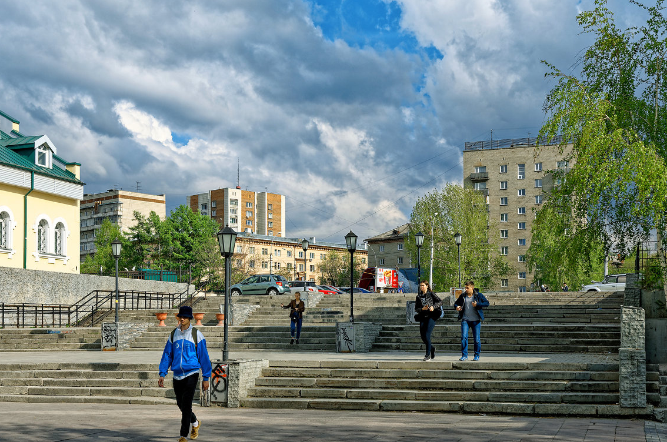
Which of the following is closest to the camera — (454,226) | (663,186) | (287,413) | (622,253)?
(287,413)

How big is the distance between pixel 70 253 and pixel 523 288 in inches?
2119

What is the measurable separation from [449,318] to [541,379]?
12.1m

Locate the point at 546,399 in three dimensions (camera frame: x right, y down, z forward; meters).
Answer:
(3.78, 3.17, 11.31)

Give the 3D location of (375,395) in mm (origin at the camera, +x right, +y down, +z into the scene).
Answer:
(801, 3335, 12142)

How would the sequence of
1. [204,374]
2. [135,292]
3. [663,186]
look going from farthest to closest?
[135,292] > [663,186] > [204,374]

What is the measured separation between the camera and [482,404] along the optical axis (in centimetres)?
1124

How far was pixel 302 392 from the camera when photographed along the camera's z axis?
12474 mm

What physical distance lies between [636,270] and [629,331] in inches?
365

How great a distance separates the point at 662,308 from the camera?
17.5 meters

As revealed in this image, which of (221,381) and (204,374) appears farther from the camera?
(221,381)

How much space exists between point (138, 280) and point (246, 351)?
20.2 metres

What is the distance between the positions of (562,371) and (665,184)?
5.36 metres

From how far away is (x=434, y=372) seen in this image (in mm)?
12774

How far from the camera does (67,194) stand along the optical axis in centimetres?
3875

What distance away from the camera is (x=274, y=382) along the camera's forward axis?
13.0 m

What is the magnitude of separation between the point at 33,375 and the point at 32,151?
26.0 m

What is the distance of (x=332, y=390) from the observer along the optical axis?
12.4 metres

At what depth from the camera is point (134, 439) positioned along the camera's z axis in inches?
334

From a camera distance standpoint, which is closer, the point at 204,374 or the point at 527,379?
the point at 204,374

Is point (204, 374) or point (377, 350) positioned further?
point (377, 350)

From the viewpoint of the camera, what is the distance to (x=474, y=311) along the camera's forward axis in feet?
45.9

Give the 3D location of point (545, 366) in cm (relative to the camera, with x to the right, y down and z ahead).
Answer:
(416, 286, 1250)
